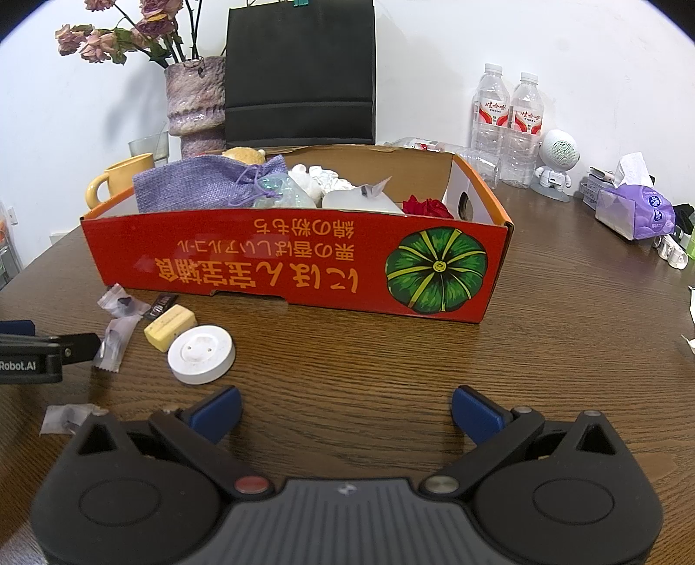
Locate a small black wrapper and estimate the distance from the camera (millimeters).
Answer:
[162, 306], 207 millimeters

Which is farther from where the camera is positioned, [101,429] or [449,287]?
[449,287]

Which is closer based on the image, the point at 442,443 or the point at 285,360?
the point at 442,443

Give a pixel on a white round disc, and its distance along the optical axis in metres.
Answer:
(200,353), 0.167 metres

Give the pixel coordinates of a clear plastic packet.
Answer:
(121,323)

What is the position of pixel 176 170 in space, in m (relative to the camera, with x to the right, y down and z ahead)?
(-0.124, -0.103, 0.192)

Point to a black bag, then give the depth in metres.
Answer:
(300, 73), 0.401 metres

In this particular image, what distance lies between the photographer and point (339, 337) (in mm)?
192

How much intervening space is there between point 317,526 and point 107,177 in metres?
0.587

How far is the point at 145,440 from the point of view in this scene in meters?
0.072

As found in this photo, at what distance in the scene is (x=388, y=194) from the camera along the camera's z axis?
1.212ft

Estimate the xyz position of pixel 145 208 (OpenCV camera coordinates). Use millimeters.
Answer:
(-143, -74, 187)

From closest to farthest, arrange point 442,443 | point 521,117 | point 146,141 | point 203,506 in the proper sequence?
point 203,506
point 442,443
point 521,117
point 146,141

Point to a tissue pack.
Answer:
(639,210)

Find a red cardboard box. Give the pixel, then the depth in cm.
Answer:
(278, 256), 19.0 cm

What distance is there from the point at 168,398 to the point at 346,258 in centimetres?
12.8

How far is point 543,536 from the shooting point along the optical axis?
34 millimetres

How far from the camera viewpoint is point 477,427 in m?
0.111

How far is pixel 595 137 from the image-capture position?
0.437 meters

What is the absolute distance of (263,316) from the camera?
207mm

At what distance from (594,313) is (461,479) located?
24.5 centimetres

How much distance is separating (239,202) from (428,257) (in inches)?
6.21

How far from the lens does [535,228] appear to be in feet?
1.139
